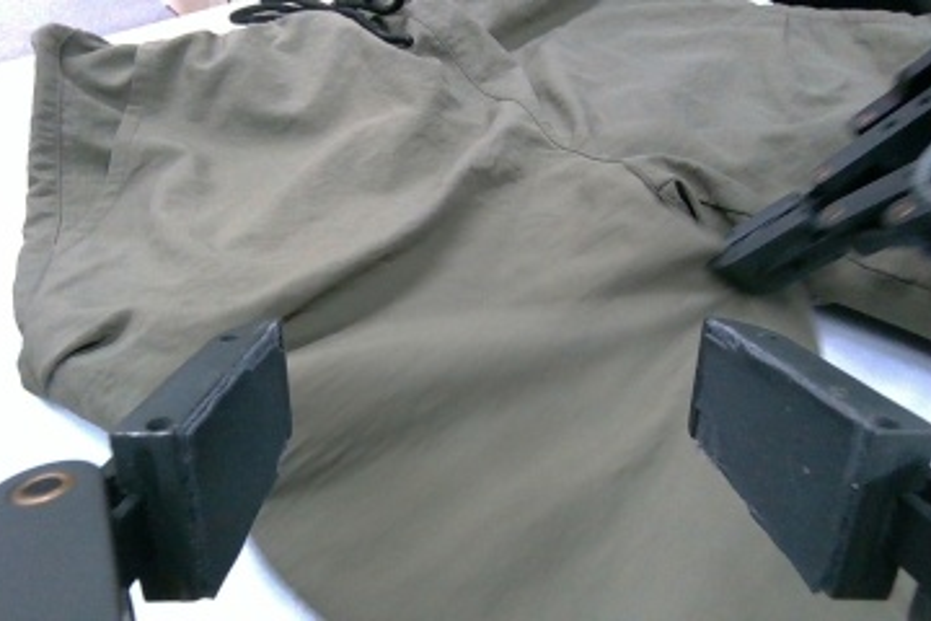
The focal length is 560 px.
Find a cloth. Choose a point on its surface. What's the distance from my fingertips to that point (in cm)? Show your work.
Where the fingertips would meet: pixel (494, 348), depth ≈ 11.4 cm
Cloth: pixel (461, 200), depth ≈ 26.4 cm
Forward = object depth − fingertip depth = 26.4 − 11.4 = 15.0 cm
Right of the fingertips ≈ -0.3 cm
Down from the fingertips ≈ -5.9 cm
Straight-line distance = √(forward² + right² + down²) = √(15.0² + (-0.3)² + (-5.9)²) = 16.1 cm
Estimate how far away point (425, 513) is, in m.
0.186
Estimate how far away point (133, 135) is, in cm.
28.3
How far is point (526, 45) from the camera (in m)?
0.380
